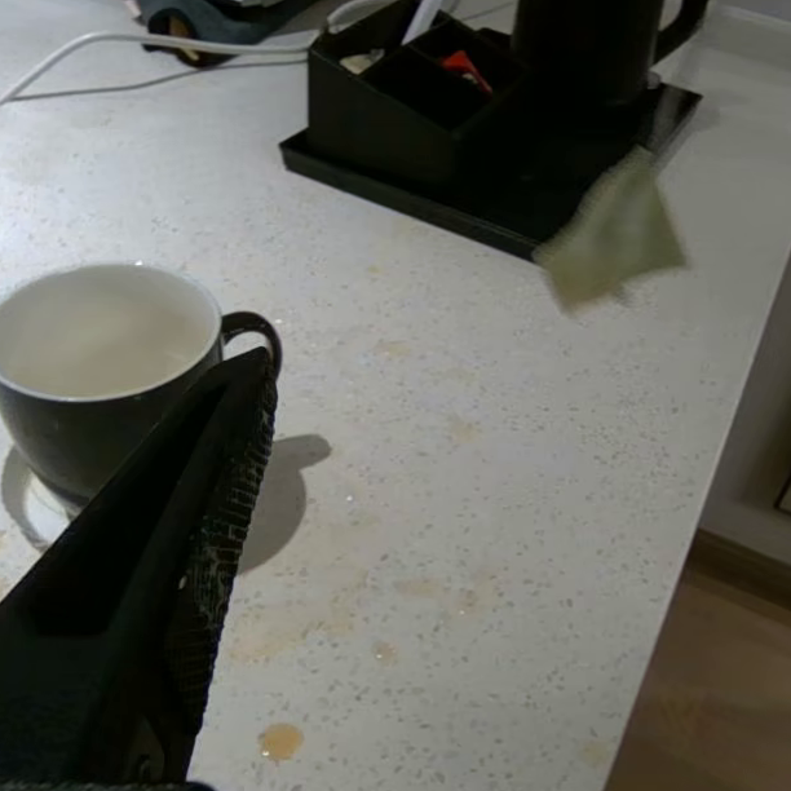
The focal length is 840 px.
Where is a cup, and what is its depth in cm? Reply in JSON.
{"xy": [105, 336], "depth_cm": 36.0}
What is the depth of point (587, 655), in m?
0.367
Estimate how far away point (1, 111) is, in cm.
64.4
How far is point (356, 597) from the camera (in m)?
0.370
